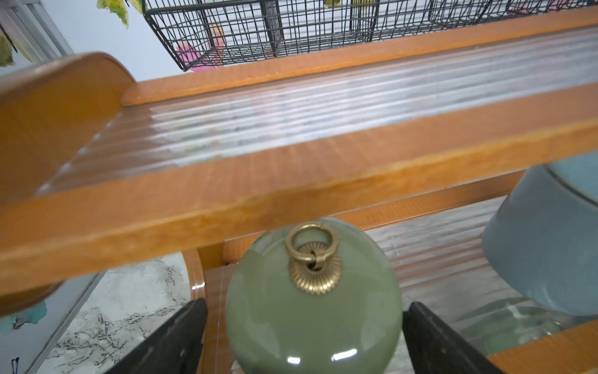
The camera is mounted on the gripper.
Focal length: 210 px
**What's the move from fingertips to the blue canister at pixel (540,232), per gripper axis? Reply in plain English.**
In the tool frame, the blue canister at pixel (540,232) is offset from the fingertips by 14.7 centimeters right, 0.8 centimeters up and 4.1 centimeters forward.

